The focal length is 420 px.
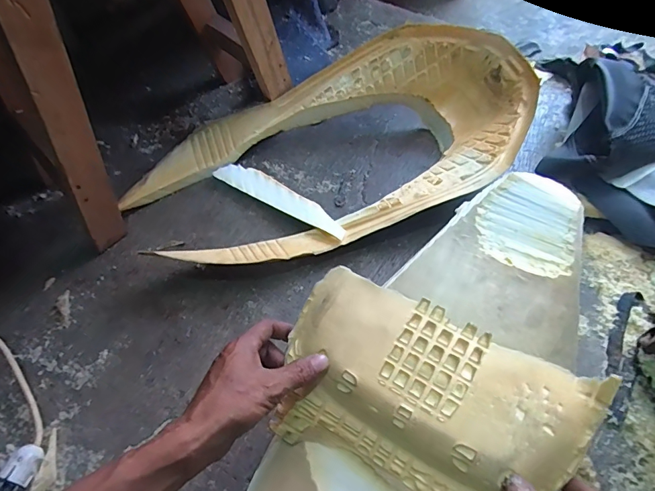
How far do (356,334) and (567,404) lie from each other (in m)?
0.18

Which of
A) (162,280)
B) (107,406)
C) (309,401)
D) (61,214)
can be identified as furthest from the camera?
(61,214)

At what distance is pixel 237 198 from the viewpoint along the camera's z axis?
737 millimetres

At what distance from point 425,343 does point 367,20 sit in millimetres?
885

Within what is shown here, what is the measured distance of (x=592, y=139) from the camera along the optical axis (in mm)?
663

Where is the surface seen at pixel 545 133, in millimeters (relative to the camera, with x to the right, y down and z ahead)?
(412, -211, 795)

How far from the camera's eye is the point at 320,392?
403 mm

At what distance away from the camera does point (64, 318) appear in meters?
0.64

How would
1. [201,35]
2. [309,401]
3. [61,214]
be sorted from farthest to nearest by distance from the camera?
[201,35]
[61,214]
[309,401]

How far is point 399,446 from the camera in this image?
37.4cm

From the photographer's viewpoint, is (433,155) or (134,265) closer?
(134,265)

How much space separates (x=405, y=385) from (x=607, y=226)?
1.589 feet

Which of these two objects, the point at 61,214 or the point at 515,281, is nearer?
the point at 515,281

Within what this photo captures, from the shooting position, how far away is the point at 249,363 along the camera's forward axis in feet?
1.19

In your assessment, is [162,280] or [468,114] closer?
[162,280]

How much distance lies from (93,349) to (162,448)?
37.0 cm

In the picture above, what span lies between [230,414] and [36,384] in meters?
0.42

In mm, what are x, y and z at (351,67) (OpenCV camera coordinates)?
(44, -322, 762)

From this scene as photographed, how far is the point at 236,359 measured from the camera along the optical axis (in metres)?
0.36

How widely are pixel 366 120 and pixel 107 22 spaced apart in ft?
2.11

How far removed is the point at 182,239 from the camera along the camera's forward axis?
0.70 metres

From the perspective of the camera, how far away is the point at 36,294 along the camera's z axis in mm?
655

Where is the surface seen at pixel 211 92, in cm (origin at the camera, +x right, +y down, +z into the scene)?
(-24.4, -32.1, 88.8)
